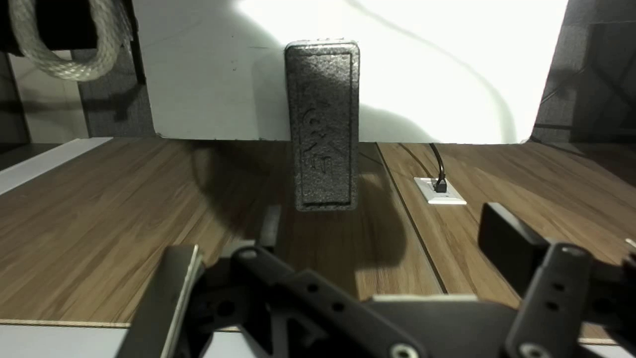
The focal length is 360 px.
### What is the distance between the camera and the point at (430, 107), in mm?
approx. 277 mm

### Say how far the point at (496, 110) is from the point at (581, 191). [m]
approx. 0.744 m

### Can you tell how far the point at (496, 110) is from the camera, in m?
approx. 0.275 m

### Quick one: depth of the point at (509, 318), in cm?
approx. 8.9 cm

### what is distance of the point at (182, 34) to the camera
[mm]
approx. 266 mm

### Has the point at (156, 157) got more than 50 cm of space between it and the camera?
yep

